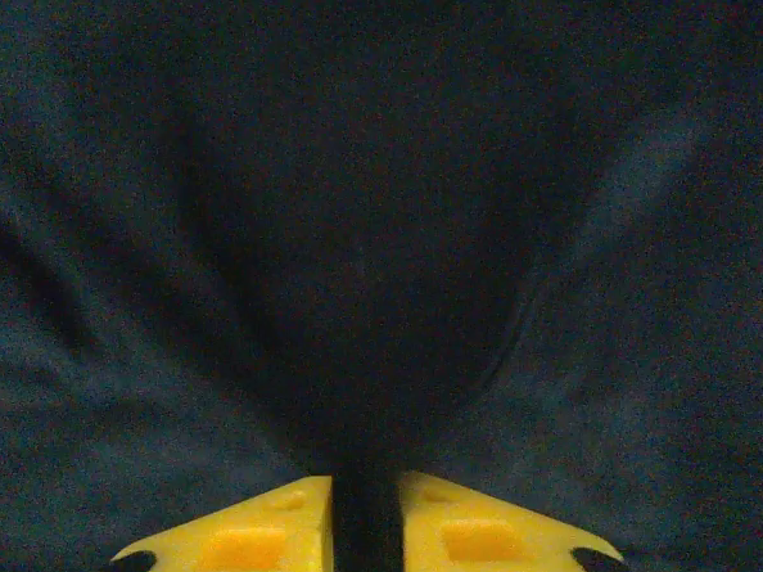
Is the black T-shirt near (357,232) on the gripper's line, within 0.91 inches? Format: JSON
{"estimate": false}

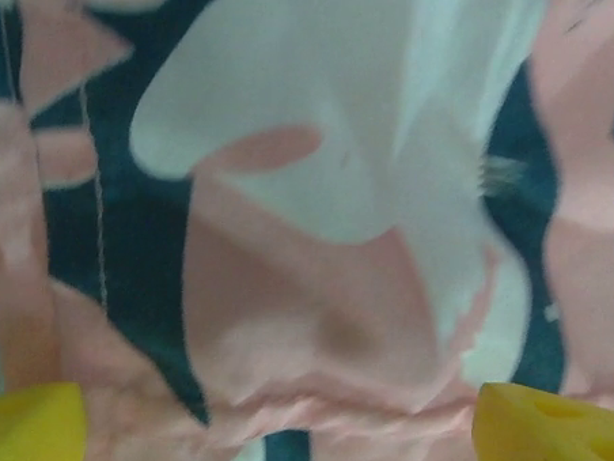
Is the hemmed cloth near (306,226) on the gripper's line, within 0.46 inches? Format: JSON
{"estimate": false}

